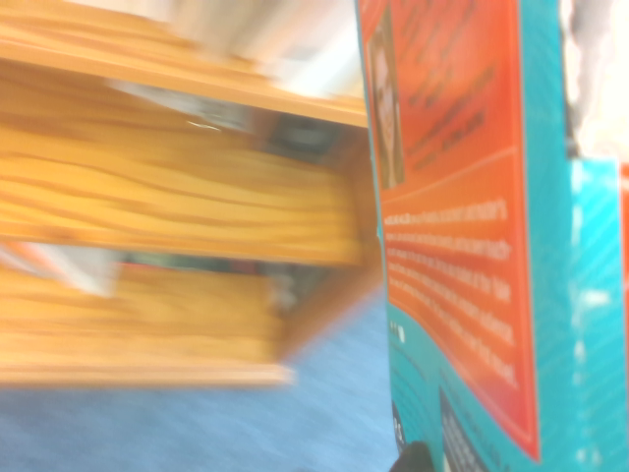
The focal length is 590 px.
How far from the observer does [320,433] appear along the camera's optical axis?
1198 millimetres

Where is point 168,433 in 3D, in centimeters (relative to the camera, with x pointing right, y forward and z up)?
(-26.2, 106.8, -36.5)

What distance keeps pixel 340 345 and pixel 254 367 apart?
240mm

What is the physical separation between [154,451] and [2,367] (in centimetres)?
28.9

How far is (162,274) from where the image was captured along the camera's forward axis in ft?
3.746

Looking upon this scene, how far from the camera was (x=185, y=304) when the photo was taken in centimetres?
113.6

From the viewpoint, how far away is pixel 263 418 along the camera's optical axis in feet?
3.791

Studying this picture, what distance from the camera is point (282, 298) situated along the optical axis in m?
1.213

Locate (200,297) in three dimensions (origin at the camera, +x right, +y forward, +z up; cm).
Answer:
(-22.5, 115.3, -13.4)

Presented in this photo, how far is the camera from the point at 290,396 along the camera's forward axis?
120.1 centimetres

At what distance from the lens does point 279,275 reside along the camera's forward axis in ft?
4.041

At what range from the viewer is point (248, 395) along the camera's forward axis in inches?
45.66

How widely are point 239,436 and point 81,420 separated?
0.921 feet

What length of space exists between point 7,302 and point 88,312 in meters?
0.129
